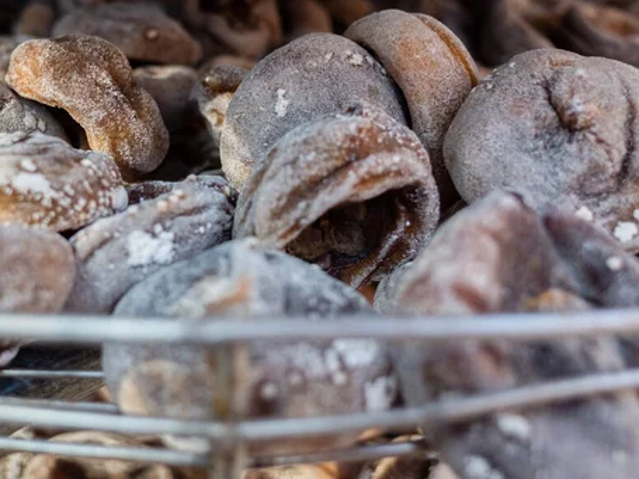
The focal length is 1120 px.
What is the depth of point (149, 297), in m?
0.216
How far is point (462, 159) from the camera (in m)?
0.248
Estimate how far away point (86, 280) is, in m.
0.228
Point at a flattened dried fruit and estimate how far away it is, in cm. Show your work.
Location: (264, 360)
Opposite edges: (104, 346), (388, 363)
Size in pixels = sqrt((388 - 104)**2 + (363 - 346)**2) = 285 px
Physical size ~ 5.2 cm
Depth = focal length * physical size / size in pixels = 1120 * 5.2 / 285 = 20.4 cm
